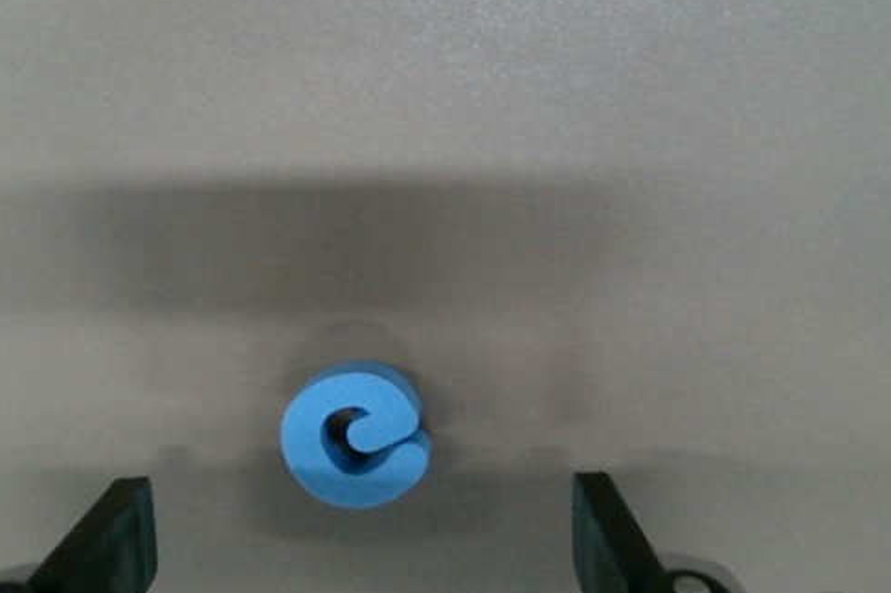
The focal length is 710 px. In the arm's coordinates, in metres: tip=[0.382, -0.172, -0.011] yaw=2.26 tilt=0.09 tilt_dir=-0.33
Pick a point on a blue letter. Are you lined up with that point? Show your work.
Blue letter: at (351, 434)
Going straight down, the gripper lands at: (365, 485)
Offset right in the picture ≈ -0.002 m
Offset up in the picture ≈ 0.016 m
Picture right, in the arm's axes = (cos(yaw), sin(yaw)) = (cos(2.26), sin(2.26)) = (-0.636, 0.772)
Picture up, in the arm's axes = (-sin(yaw), cos(yaw)) = (-0.772, -0.636)
Move = offset right × picture right + offset up × picture up = -0.002 × (-0.636, 0.772) + 0.016 × (-0.772, -0.636) = (-0.011, -0.012) m
Goal = tip + move = (0.382, -0.172) + (-0.011, -0.012) = (0.371, -0.184) m
Distance to move = √((-0.011)² + (-0.012)²) = 0.016 m
Lined up (within 0.02 m)? 0.016 < 0.02, so yes
